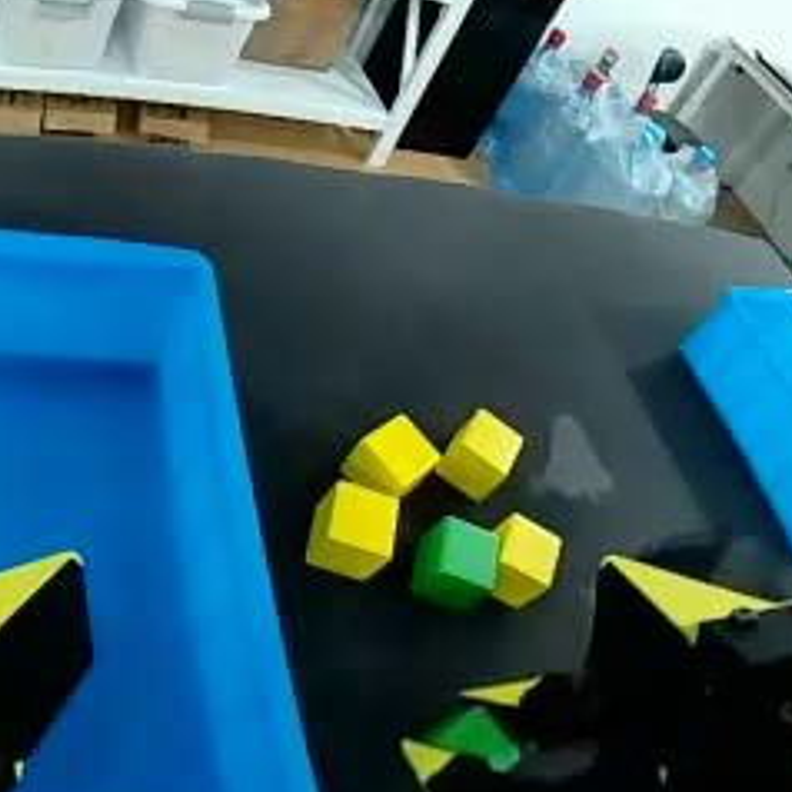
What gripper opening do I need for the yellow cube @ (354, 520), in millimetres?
36 mm
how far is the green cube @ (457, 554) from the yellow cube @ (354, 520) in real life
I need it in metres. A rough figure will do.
0.05 m
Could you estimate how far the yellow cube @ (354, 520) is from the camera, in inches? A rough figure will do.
11 in
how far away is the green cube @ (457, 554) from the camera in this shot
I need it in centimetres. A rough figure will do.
30 cm
